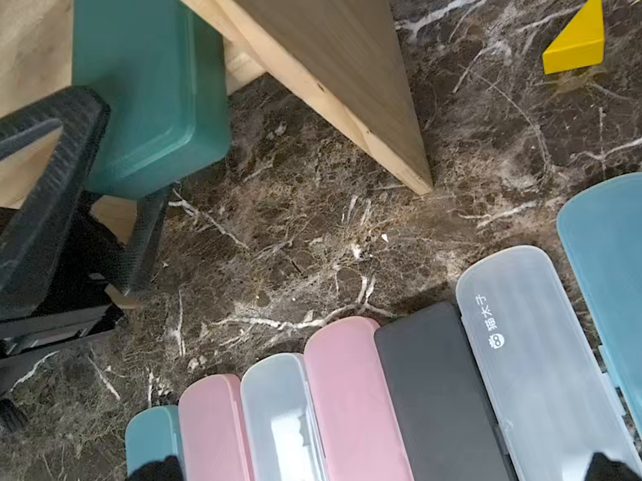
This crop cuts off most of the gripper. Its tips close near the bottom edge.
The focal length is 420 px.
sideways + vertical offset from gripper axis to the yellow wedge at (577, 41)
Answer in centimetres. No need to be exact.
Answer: right: 14 cm; up: 7 cm
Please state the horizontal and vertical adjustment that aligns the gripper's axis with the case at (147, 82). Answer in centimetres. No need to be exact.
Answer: left: 9 cm; up: 7 cm
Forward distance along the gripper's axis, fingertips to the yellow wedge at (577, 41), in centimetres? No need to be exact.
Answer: 27 cm
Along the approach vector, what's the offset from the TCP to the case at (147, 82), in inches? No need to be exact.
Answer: 4 in
